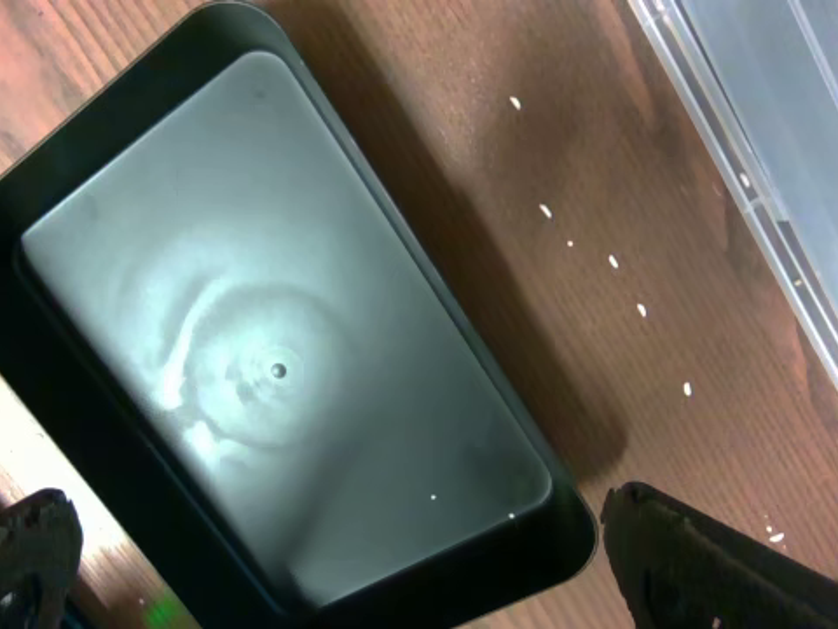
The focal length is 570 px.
**In this image, how far are the gripper's fingertips from the black tray seen at (194, 290), in inches? No need to be exact. Format: JSON**
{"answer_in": 8}

